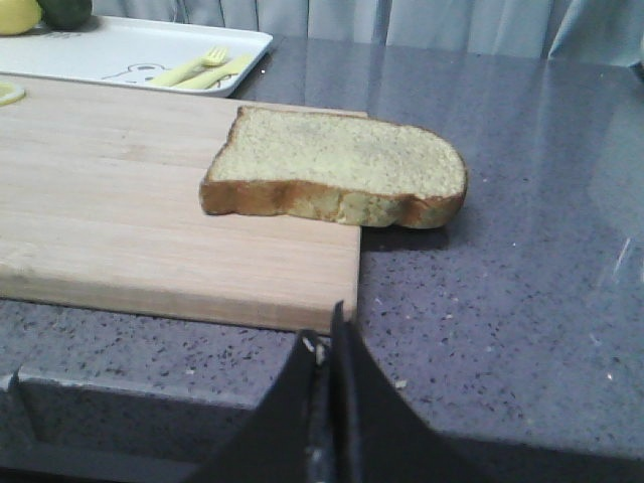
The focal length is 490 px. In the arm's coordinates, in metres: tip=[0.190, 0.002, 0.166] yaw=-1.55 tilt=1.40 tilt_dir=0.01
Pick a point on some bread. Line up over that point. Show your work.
Bread: at (352, 170)
Spot straight below the gripper: below the picture
Error right in the picture ≈ 0.014 m
Error up in the picture ≈ 0.167 m
Picture right, in the arm's axes = (cos(yaw), sin(yaw)) = (cos(-1.55), sin(-1.55)) = (0.021, -1.000)
Picture up, in the arm's axes = (-sin(yaw), cos(yaw)) = (1.000, 0.021)
Move = error right · picture right + error up · picture up = 0.014 · (0.021, -1.000) + 0.167 · (1.000, 0.021) = (0.167, -0.010) m
Target = tip + move = (0.190, 0.002) + (0.167, -0.010) = (0.357, -0.008) m
Distance to move = √(0.167² + (-0.010)²) = 0.167 m
Lined up before moving (within 0.02 m)? 0.167 ≥ 0.02, so no
